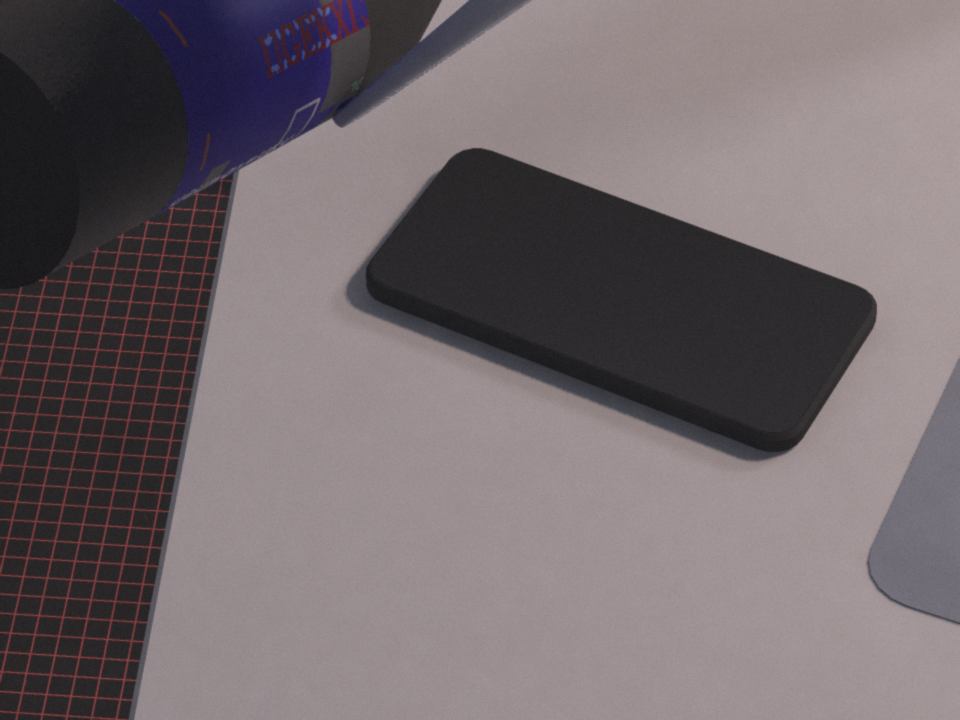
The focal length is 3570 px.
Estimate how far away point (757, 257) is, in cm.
114.8
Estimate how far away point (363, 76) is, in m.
0.876
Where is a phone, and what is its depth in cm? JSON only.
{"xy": [624, 298], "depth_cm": 113.6}
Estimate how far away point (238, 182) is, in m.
1.185
